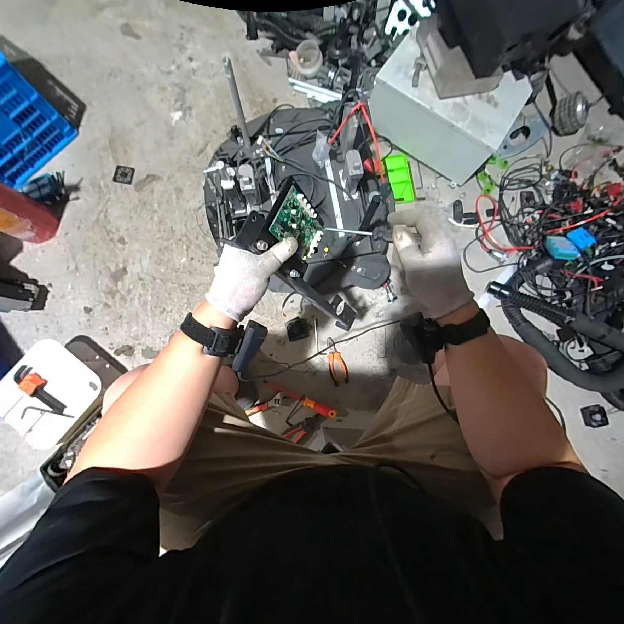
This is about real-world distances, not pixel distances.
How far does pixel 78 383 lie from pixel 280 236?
81.5cm

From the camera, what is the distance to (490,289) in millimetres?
945

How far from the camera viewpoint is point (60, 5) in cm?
111.3

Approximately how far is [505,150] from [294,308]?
3.146ft

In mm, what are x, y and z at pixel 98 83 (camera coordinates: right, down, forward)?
(-811, -869, 1055)

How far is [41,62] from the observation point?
1058mm

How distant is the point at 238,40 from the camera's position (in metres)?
1.070

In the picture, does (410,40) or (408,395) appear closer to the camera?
(408,395)

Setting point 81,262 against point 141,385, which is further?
point 81,262

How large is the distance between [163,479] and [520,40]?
4.092 ft

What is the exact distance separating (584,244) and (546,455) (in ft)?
2.927

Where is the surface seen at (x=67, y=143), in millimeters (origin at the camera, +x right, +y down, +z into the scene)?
(-890, -614, 1012)

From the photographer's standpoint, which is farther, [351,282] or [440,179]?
[440,179]

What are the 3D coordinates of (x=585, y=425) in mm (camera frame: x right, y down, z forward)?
(903, 375, 917)

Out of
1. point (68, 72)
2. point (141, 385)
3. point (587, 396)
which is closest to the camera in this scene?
point (141, 385)

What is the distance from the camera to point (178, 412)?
1.059ft

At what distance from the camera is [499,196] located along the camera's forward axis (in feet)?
3.318

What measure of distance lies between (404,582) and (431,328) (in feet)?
1.055

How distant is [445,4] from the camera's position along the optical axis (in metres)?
0.820

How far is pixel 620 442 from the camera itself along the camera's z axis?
920 mm

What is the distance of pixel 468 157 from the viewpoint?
35.32 inches

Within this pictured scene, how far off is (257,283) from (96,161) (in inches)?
43.37

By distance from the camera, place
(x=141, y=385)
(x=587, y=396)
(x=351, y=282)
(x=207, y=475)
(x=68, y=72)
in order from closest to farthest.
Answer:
1. (x=141, y=385)
2. (x=207, y=475)
3. (x=351, y=282)
4. (x=587, y=396)
5. (x=68, y=72)
